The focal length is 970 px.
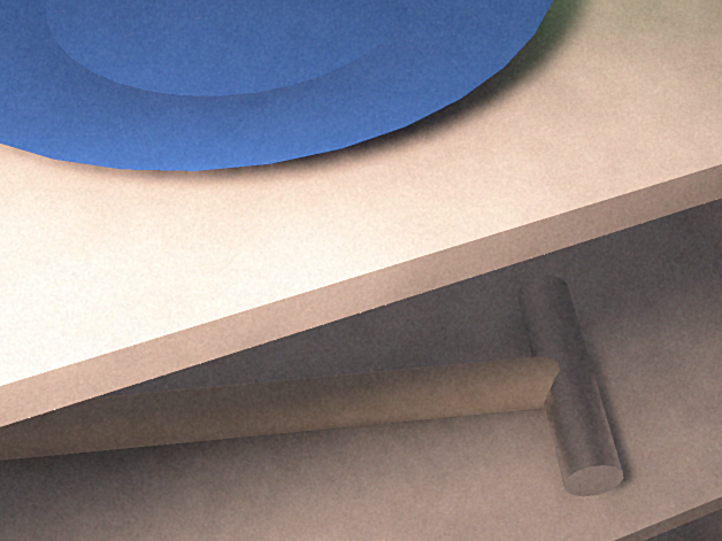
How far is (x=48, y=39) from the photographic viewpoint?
0.964 ft

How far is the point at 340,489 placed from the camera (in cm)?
44.2

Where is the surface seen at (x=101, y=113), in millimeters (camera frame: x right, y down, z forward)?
(-69, -42, 259)

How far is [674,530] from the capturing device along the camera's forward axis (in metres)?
0.66

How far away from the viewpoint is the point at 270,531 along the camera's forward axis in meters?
0.43

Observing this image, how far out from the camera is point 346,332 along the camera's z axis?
50.3cm

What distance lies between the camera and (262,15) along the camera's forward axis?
300 millimetres

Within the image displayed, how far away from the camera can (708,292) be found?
0.51 m

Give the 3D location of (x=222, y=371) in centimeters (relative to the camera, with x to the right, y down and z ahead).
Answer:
(-6.9, 5.1, 49.0)

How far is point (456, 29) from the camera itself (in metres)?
0.28

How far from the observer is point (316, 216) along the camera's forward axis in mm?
246

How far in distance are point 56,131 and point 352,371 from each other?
0.26m

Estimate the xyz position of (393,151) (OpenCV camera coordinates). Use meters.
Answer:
(0.009, -0.032, 0.261)

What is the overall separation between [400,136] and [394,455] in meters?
0.22
